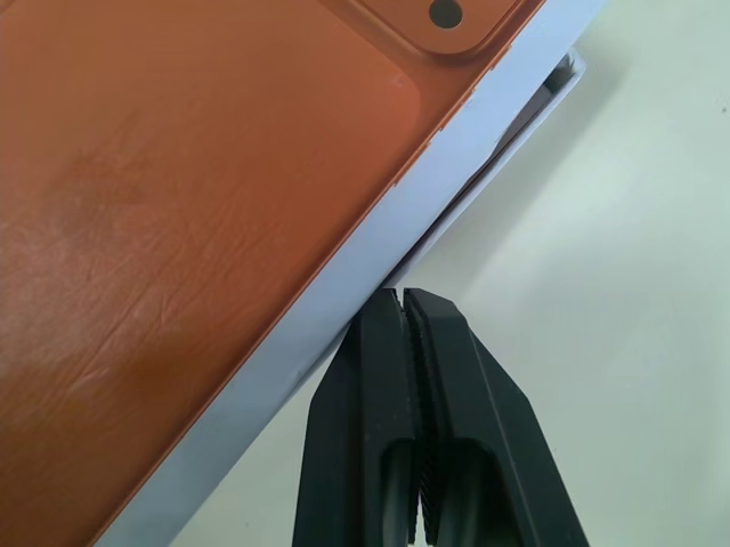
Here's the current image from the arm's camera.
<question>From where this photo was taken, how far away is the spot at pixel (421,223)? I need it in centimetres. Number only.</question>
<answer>8.6</answer>
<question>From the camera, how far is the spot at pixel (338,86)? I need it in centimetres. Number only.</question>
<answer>8.7</answer>
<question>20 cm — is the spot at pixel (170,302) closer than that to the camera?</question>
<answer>yes</answer>
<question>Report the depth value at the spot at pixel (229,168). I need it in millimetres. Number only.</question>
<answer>85</answer>
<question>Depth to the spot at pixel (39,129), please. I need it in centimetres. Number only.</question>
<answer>8.2</answer>
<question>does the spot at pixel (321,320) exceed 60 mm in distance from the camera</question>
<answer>yes</answer>
